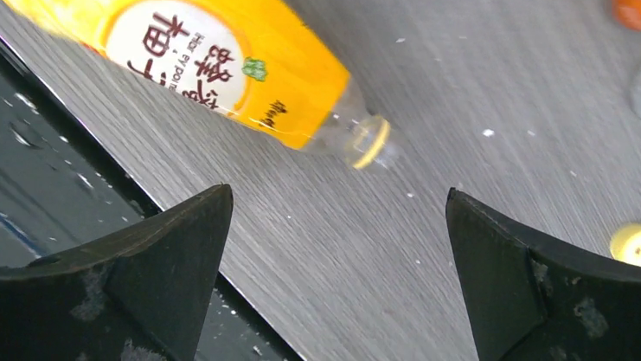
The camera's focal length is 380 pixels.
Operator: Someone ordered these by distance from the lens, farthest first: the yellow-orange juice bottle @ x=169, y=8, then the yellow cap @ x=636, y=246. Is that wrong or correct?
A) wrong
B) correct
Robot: A) wrong
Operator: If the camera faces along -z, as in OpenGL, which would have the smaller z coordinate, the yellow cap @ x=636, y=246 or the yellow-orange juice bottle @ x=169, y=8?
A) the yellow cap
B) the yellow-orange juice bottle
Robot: A) the yellow cap
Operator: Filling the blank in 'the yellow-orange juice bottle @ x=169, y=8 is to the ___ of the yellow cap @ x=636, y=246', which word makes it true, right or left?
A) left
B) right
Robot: A) left
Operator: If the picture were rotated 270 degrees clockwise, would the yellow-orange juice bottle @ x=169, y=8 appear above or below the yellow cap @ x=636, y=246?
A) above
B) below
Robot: B) below
